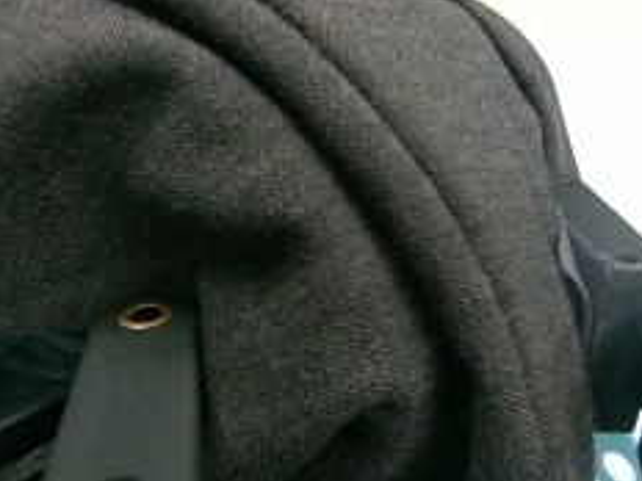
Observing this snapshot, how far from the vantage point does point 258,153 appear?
0.243ft

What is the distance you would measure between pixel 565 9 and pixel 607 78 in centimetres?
10.4

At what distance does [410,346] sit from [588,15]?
0.499m

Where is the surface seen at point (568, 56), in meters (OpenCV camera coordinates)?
(0.183, -0.136, 0.430)

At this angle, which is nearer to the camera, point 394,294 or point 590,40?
point 394,294

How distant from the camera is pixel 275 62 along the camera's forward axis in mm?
74

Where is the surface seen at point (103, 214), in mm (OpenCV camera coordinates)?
(-28, -3, 80)

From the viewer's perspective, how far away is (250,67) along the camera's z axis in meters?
0.075

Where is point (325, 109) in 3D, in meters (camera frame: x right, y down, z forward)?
(0.001, -0.016, 0.074)

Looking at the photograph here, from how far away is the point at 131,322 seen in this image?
0.256ft

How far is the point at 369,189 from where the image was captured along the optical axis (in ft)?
0.242

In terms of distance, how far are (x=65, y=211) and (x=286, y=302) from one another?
0.101 ft

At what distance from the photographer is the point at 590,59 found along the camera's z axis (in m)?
0.431

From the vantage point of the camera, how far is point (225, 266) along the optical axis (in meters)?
0.078

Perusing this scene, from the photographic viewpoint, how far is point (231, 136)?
7.4 centimetres

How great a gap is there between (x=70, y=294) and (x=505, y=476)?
60 millimetres

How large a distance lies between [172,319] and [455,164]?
1.61 inches

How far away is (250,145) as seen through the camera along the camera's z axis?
7.4 cm

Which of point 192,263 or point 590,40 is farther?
point 590,40

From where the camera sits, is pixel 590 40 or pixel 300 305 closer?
pixel 300 305
